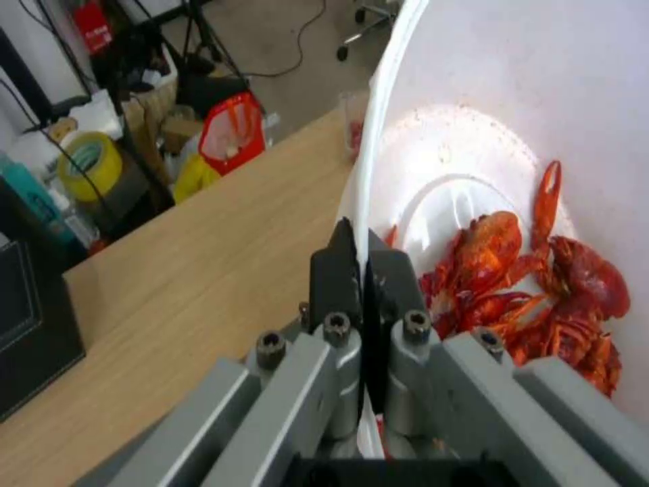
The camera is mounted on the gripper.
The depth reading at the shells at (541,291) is 8.2 inches.
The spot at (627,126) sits 7.8 inches from the camera.
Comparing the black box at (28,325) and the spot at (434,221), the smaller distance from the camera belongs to the spot at (434,221).
